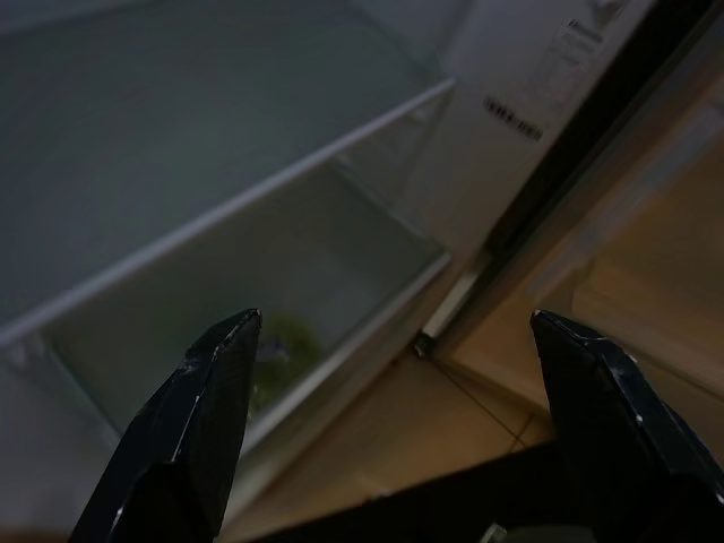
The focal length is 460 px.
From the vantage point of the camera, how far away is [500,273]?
61.2 cm

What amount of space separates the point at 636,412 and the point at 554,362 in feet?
0.085

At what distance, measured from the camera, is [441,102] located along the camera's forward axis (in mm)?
490

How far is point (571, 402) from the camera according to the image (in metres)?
0.091

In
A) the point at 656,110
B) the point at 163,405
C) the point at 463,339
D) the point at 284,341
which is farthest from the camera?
the point at 463,339

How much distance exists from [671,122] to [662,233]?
122mm

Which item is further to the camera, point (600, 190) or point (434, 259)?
point (434, 259)

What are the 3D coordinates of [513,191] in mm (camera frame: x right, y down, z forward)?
(164, -88, 515)

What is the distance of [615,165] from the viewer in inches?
17.14

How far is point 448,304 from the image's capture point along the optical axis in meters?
0.764

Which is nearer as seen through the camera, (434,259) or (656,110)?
(656,110)

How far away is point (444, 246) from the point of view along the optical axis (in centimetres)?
63.3

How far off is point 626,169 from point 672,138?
0.047 meters

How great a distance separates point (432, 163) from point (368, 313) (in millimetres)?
201

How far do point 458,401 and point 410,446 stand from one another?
133mm

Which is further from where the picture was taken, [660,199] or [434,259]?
[434,259]

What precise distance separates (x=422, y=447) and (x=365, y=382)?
16.0 cm

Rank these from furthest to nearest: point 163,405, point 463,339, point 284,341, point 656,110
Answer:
1. point 463,339
2. point 284,341
3. point 656,110
4. point 163,405

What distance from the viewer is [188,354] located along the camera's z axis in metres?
0.086

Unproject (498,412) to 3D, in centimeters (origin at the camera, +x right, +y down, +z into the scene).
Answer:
(25.3, 27.2, 87.9)

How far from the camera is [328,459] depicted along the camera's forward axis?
0.804 m

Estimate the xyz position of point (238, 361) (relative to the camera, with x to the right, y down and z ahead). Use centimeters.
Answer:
(-2.6, 1.9, 9.5)

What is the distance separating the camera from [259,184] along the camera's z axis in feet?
1.053
